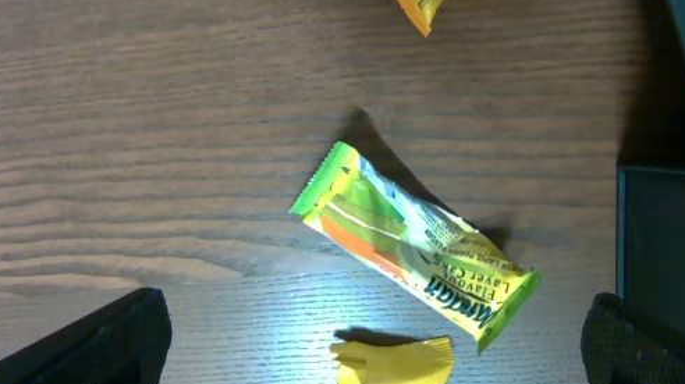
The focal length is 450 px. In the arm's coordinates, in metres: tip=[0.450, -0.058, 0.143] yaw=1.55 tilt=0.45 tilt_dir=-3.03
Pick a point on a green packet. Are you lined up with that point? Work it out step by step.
Green packet: pixel (411, 240)
Spot straight below the gripper: (386, 222)
Gap right in the picture ≈ 0.012 m
Gap up in the picture ≈ -0.010 m
Picture right, in the arm's axes = (cos(yaw), sin(yaw)) = (cos(1.55), sin(1.55)) = (0.021, 1.000)
Picture up, in the arm's axes = (-sin(yaw), cos(yaw)) = (-1.000, 0.021)
Move = gap right × picture right + gap up × picture up = 0.012 × (0.021, 1.000) + (-0.010) × (-1.000, 0.021) = (0.010, 0.012) m
Target = tip + move = (0.450, -0.058) + (0.010, 0.012) = (0.460, -0.046) m
Distance to move = √(0.010² + 0.012²) = 0.016 m
Lined up (within 0.02 m)? 0.016 < 0.02, so yes
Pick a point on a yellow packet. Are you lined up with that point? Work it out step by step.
Yellow packet: pixel (389, 376)
Spot straight below the gripper: (386, 222)
Gap right in the picture ≈ 0.003 m
Gap up in the picture ≈ -0.079 m
Picture right, in the arm's axes = (cos(yaw), sin(yaw)) = (cos(1.55), sin(1.55)) = (0.021, 1.000)
Picture up, in the arm's axes = (-sin(yaw), cos(yaw)) = (-1.000, 0.021)
Move = gap right × picture right + gap up × picture up = 0.003 × (0.021, 1.000) + (-0.079) × (-1.000, 0.021) = (0.079, 0.001) m
Target = tip + move = (0.450, -0.058) + (0.079, 0.001) = (0.529, -0.057) m
Distance to move = √(0.079² + 0.001²) = 0.079 m
Lined up (within 0.02 m)? 0.079 ≥ 0.02, so no
